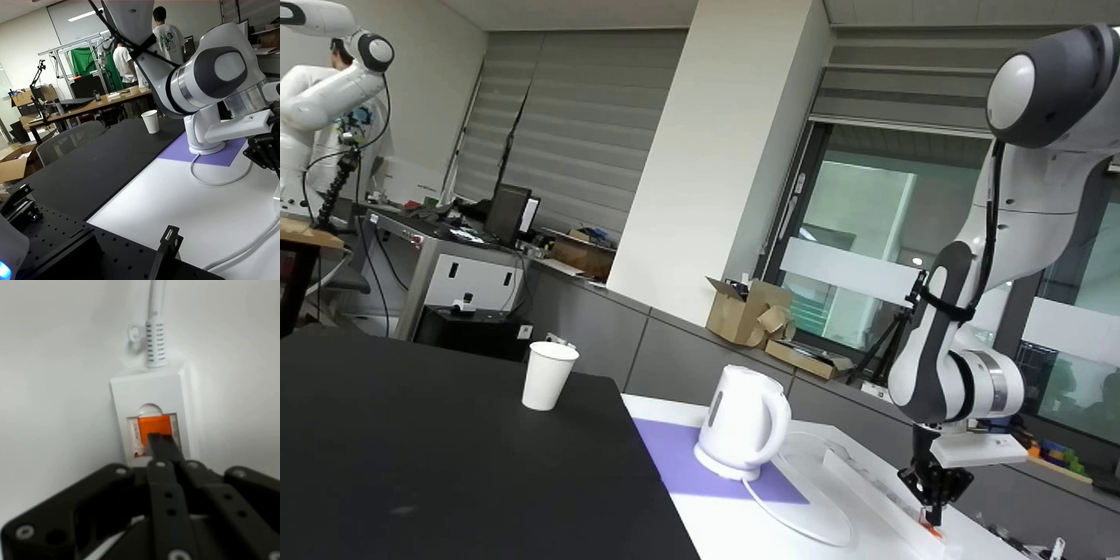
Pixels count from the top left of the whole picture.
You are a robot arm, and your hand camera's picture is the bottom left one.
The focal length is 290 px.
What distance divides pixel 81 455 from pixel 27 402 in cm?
6.7

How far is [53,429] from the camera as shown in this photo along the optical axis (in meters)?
0.25

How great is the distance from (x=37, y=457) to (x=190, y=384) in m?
0.16

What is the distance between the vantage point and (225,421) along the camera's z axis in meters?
0.21

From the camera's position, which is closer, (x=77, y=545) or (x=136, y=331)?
(x=77, y=545)

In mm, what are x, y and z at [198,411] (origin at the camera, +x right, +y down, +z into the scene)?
(42, -6, 213)

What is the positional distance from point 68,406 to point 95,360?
0.05 meters

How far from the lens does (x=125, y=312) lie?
0.20m

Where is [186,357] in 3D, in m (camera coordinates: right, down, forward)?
(0.031, -0.043, 0.202)

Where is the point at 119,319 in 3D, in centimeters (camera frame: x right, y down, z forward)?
(-1.5, -7.2, 20.3)

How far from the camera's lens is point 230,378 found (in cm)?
20.1

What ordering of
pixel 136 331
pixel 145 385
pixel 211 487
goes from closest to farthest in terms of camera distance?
pixel 211 487 → pixel 145 385 → pixel 136 331

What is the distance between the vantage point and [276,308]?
0.18 metres

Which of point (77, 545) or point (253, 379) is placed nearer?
point (77, 545)

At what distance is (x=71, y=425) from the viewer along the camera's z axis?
242mm

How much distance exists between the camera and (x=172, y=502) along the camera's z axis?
0.312ft

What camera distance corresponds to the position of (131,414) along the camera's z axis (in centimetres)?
18.3

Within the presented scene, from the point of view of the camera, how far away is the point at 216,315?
190mm

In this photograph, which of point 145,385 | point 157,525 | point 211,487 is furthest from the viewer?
point 145,385

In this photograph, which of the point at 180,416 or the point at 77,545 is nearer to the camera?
the point at 77,545

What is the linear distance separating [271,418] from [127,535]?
153 millimetres

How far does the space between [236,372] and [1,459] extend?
22.8 centimetres
